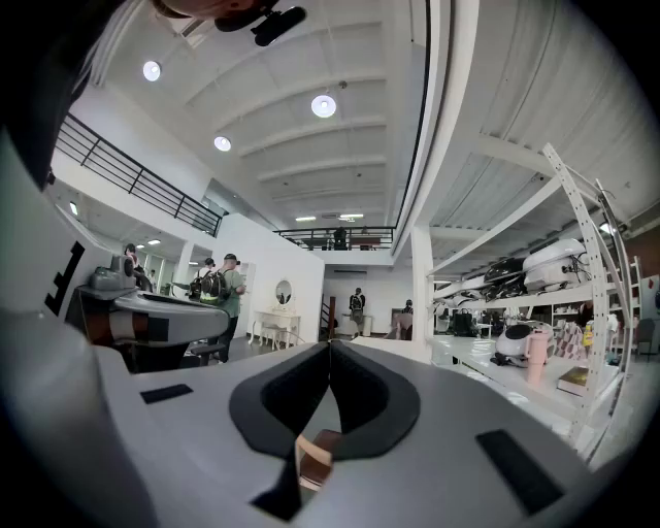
Query: Roughly how far is the spot at (389, 149) from the spot at (356, 143) in the actual scene?
Result: Roughly 1.10 metres.
Query: I'd like to know the distance between the spot at (254, 250) and the spot at (211, 159).
Result: Roughly 3.76 metres.
Query: What's the front-to-back distance from the spot at (211, 159) to the spot at (278, 176), relative to the camera?
Result: Roughly 1.88 metres.
